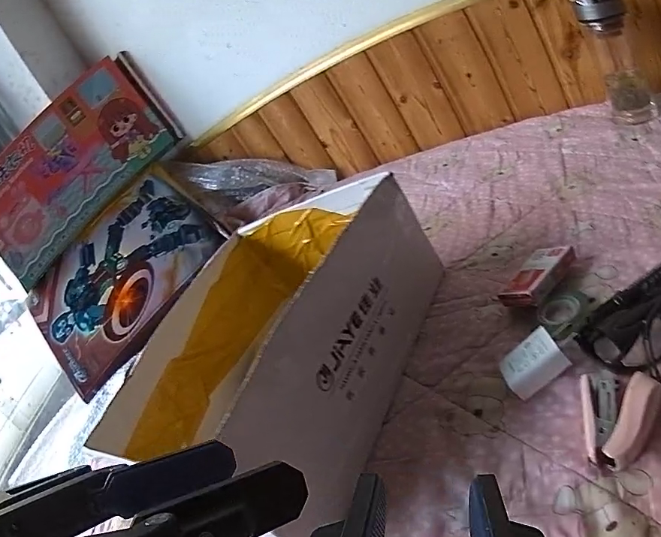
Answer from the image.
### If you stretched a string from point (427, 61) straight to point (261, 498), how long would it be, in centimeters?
About 71.8 cm.

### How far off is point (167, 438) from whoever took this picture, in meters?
About 0.426 m.

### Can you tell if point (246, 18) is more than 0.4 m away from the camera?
Yes.

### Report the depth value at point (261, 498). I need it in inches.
About 4.7 in.

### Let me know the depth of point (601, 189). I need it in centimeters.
About 41.4 cm.

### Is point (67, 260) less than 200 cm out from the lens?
Yes.

